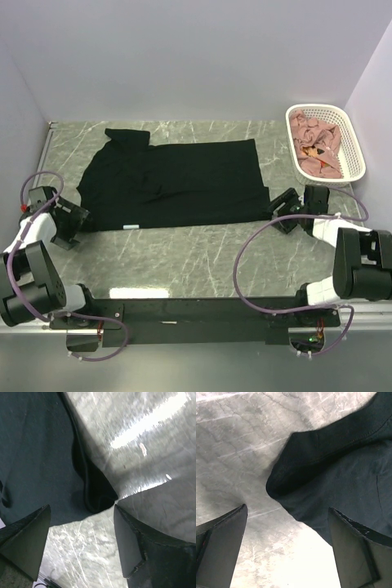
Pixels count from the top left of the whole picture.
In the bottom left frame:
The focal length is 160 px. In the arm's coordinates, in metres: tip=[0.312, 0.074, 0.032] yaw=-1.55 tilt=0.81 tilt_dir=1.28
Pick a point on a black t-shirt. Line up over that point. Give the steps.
Black t-shirt: at (27, 453)
Spot straight below the gripper: (98, 497)
Offset right in the picture ≈ -0.133 m
Offset up in the picture ≈ 0.007 m
Picture right, in the arm's axes = (cos(yaw), sin(yaw)) = (cos(-1.55), sin(-1.55)) = (0.021, -1.000)
Picture up, in the arm's axes = (-sin(yaw), cos(yaw)) = (1.000, 0.021)
Move = offset right × picture right + offset up × picture up = -0.133 × (0.021, -1.000) + 0.007 × (1.000, 0.021) = (0.004, 0.133) m
Goal = tip + move = (0.312, 0.074) + (0.004, 0.133) = (0.316, 0.207) m
Distance to move = √(0.004² + 0.133²) = 0.133 m
Lined up before the move (within 0.02 m)? 0.133 ≥ 0.02, so no
